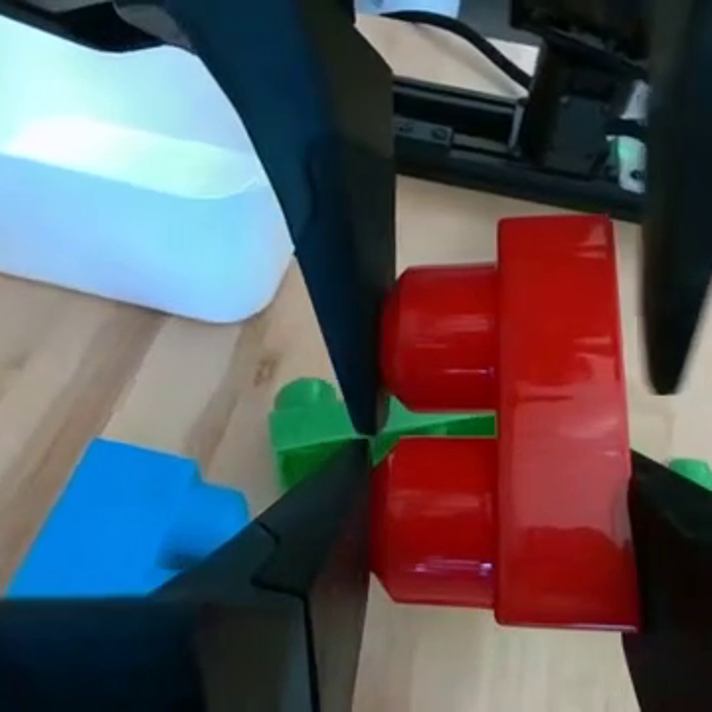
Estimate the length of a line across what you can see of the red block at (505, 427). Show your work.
Real span ≈ 6.2 cm
Edges: (505, 220), (505, 622)
Apparent span = 622 - 220 = 402 px
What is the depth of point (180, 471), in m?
0.215
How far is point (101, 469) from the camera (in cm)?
21.2
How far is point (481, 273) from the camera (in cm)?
10.8
